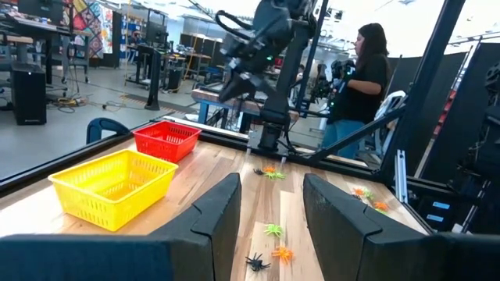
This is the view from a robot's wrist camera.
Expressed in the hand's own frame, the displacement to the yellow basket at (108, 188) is 0.25 m to the left, 0.16 m down and 0.28 m forward.
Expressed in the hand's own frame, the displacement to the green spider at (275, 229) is 0.03 m to the right, 0.23 m down and 0.25 m forward.
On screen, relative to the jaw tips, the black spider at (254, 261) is lower.
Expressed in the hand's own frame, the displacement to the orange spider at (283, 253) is 0.04 m to the right, 0.23 m down and 0.20 m forward.
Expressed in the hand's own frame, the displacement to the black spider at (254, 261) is 0.01 m to the left, 0.22 m down and 0.17 m forward.
